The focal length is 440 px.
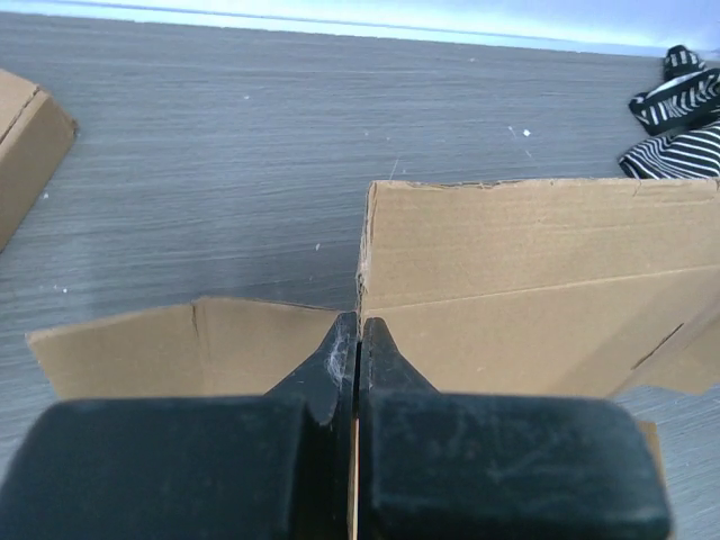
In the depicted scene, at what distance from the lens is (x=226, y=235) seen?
346 mm

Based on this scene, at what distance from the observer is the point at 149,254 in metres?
0.33

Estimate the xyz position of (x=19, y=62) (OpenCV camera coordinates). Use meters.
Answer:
(-0.261, -0.160, 0.334)

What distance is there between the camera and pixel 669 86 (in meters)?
0.52

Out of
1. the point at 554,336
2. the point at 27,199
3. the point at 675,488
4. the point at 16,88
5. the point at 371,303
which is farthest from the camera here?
the point at 675,488

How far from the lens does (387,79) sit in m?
0.43

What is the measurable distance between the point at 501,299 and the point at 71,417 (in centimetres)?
18.9

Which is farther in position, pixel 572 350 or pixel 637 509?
pixel 572 350

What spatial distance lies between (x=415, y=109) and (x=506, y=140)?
101 millimetres

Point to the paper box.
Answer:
(529, 282)

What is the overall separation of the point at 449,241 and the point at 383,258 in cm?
2.8

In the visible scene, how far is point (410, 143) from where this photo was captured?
16.35 inches

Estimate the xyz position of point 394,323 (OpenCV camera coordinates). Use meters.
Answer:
(0.014, 0.022, 0.186)

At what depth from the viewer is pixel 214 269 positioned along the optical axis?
0.34 meters

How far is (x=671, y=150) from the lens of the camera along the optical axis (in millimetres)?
492

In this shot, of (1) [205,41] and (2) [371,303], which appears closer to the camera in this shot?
(2) [371,303]

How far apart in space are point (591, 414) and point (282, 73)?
41.8 centimetres

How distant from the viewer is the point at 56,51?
0.34m
